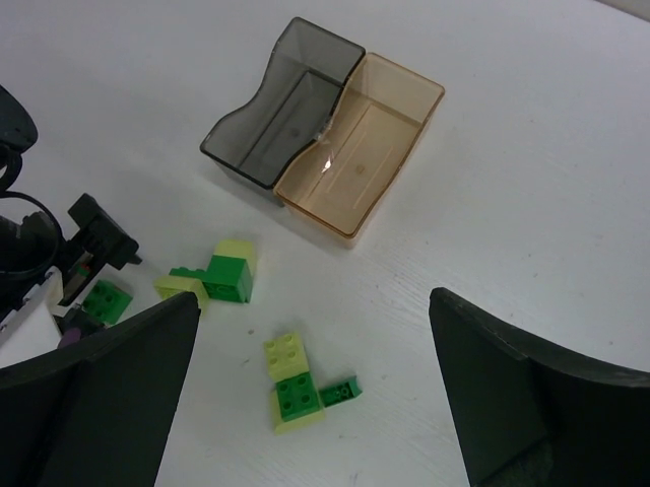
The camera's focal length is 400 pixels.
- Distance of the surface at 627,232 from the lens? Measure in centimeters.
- The surface at 627,232 sits about 37.1 centimeters away.
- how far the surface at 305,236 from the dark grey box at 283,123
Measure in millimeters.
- About 126 millimeters, straight-line.
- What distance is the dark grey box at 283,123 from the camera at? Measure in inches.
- About 16.6 inches.
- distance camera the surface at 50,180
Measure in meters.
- Depth: 0.432 meters.
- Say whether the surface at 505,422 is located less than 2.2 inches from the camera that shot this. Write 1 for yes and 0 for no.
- 0
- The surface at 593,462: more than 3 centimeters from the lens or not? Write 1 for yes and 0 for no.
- 1
